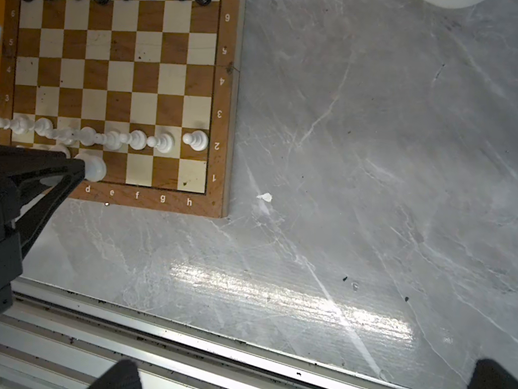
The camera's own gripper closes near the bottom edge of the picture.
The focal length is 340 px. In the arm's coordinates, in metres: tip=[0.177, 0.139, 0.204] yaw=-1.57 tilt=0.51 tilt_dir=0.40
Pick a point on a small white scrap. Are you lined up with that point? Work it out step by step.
Small white scrap: pixel (264, 197)
Going straight down, the gripper lands at: (350, 246)
Error right in the picture ≈ -0.075 m
Error up in the picture ≈ 0.038 m
Picture right, in the arm's axes = (cos(yaw), sin(yaw)) = (cos(-1.57), sin(-1.57)) = (0.001, -1.000)
Picture up, in the arm's axes = (-sin(yaw), cos(yaw)) = (1.000, 0.001)
Move = error right · picture right + error up · picture up = -0.075 · (0.001, -1.000) + 0.038 · (1.000, 0.001) = (0.038, 0.075) m
Goal = tip + move = (0.177, 0.139) + (0.038, 0.075) = (0.215, 0.214) m
Length of the move = √(0.038² + 0.075²) = 0.084 m
Lined up (within 0.02 m)? 0.084 ≥ 0.02, so no
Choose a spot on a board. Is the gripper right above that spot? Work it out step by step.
Board: pixel (235, 45)
Going straight down, the gripper lands at: (350, 246)
Error right in the picture ≈ -0.094 m
Error up in the picture ≈ 0.158 m
Picture right, in the arm's axes = (cos(yaw), sin(yaw)) = (cos(-1.57), sin(-1.57)) = (0.001, -1.000)
Picture up, in the arm's axes = (-sin(yaw), cos(yaw)) = (1.000, 0.001)
Move = error right · picture right + error up · picture up = -0.094 · (0.001, -1.000) + 0.158 · (1.000, 0.001) = (0.158, 0.094) m
Goal = tip + move = (0.177, 0.139) + (0.158, 0.094) = (0.335, 0.233) m
Length of the move = √(0.158² + 0.094²) = 0.184 m
Lined up (within 0.02 m)? 0.184 ≥ 0.02, so no
